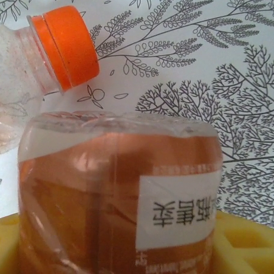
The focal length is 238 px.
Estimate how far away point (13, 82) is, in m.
0.083
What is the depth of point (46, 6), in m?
0.117
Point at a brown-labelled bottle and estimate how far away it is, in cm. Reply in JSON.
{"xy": [117, 195], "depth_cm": 5.0}
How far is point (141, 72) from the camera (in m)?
0.112
